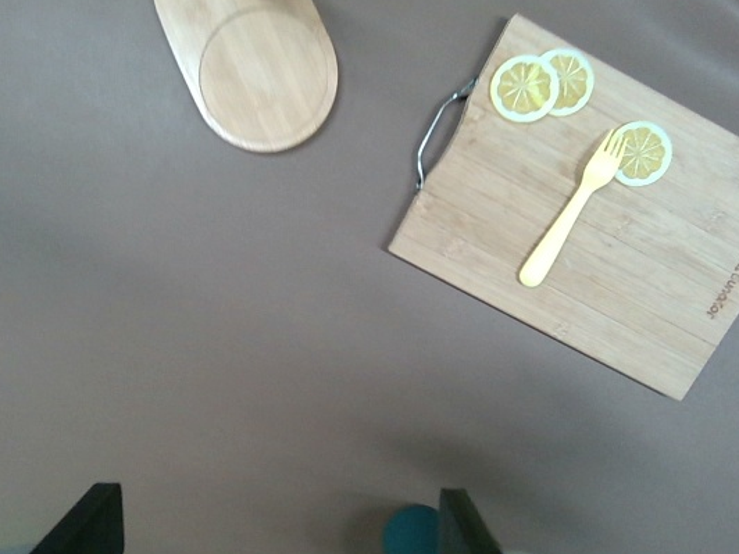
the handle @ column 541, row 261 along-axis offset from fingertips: 0.352 m
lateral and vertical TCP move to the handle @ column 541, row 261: Right: 0.223 m / up: 0.080 m
